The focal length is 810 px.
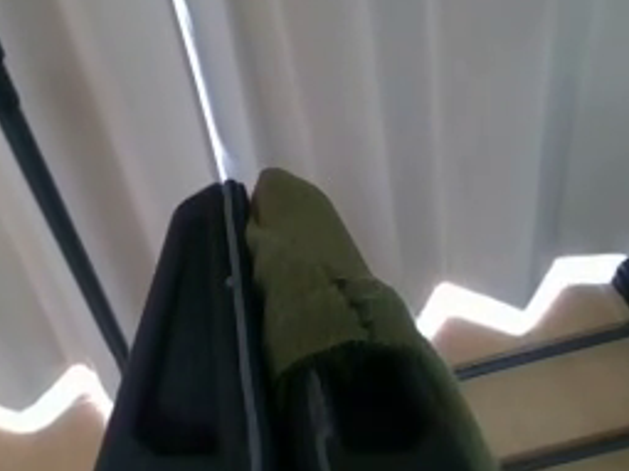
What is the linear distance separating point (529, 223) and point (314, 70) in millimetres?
420

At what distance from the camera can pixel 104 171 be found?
3.144 feet

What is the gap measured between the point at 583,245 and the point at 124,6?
82.3 centimetres

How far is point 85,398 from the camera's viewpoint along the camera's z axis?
1297 millimetres

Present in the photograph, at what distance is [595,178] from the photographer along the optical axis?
117.9cm

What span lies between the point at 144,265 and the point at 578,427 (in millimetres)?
661

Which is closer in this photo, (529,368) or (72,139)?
(72,139)

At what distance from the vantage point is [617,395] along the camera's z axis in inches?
48.60

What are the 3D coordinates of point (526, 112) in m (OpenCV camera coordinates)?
(0.246, -0.149, 1.011)

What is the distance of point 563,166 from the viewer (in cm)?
113.8

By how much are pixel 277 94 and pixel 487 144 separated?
0.293 metres

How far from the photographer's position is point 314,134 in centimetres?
97.1

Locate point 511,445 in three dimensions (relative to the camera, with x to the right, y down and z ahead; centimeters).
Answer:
(27.4, 29.9, 120.0)

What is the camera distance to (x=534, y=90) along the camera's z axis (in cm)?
98.6

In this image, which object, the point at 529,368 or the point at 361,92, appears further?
the point at 529,368

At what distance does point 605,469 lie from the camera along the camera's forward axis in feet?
3.829

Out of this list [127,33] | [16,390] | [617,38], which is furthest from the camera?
[16,390]

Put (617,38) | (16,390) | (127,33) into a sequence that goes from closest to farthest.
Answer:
1. (127,33)
2. (617,38)
3. (16,390)

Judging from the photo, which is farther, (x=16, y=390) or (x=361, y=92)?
(x=16, y=390)

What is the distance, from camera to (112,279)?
1076 millimetres

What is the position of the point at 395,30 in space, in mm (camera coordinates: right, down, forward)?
(81, -219, 875)

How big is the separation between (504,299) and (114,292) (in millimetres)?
597

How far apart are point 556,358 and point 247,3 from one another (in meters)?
0.759
